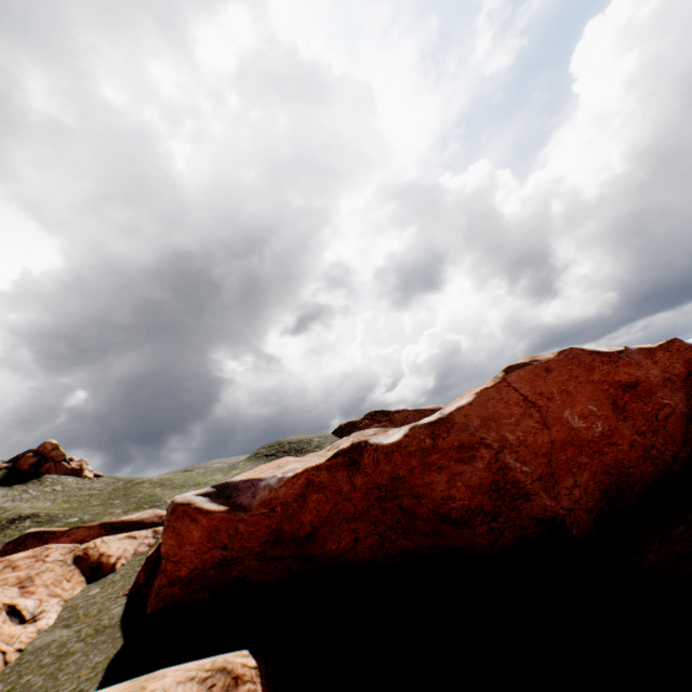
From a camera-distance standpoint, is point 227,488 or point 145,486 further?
point 145,486

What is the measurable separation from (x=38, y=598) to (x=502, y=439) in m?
29.1

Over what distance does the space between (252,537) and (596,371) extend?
20.3 m

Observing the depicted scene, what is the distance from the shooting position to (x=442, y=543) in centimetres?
1744

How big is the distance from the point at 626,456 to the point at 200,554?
74.1 feet

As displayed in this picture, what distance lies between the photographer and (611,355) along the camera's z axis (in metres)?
19.4

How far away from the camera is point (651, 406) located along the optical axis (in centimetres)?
1898

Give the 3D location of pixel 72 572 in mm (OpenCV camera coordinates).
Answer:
(-19085, 15835, 24188)

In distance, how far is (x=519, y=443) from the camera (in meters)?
16.2

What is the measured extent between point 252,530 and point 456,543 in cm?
1037

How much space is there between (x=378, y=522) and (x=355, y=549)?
75.2 inches

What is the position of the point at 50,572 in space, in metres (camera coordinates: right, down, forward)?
(-19.86, 15.21, 23.23)

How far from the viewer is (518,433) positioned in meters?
16.4

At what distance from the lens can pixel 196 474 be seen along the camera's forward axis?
199 ft

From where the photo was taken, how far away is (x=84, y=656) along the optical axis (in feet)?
52.0

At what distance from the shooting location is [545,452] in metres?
16.5

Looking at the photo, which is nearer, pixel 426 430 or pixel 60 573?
pixel 426 430

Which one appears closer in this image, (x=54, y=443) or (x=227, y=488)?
(x=227, y=488)

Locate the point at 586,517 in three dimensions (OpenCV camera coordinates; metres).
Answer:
(11.49, 8.19, 16.53)

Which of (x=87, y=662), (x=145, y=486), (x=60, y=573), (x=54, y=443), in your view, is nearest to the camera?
(x=87, y=662)

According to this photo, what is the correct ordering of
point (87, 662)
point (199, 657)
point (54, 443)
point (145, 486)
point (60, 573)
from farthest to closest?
point (54, 443)
point (145, 486)
point (60, 573)
point (87, 662)
point (199, 657)

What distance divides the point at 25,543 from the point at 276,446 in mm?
37635

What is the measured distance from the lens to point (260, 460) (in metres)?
61.0
